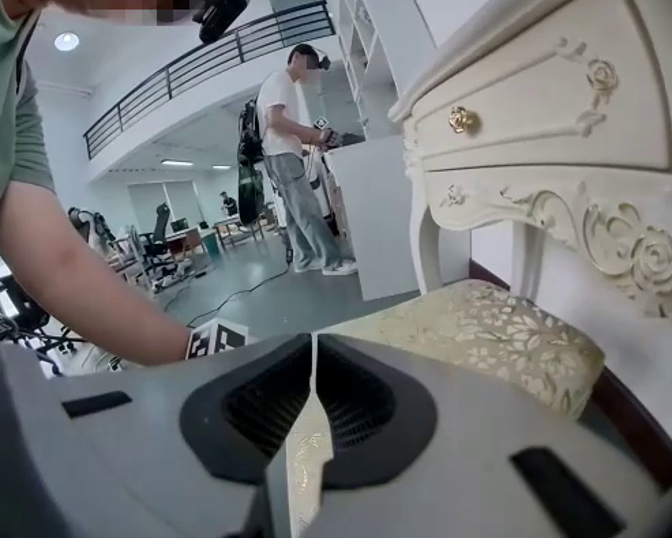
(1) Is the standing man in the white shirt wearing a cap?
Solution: Yes, a dark cap.
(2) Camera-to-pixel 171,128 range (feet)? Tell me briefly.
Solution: Its depth is about 8.1ft.
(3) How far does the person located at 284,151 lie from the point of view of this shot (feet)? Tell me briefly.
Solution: It's 3.6ft away.
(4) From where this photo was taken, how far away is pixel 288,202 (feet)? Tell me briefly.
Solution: The depth is 4.1ft.
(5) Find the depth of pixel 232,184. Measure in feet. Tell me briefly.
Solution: Maybe 17.0ft.
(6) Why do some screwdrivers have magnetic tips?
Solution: A magnetic tip holds a steel screw in place so it is less likely to fall while being driven.
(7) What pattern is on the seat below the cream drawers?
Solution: A floral, leafy pattern
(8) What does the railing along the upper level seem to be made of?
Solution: The railing seems to be made of dark-painted metal.
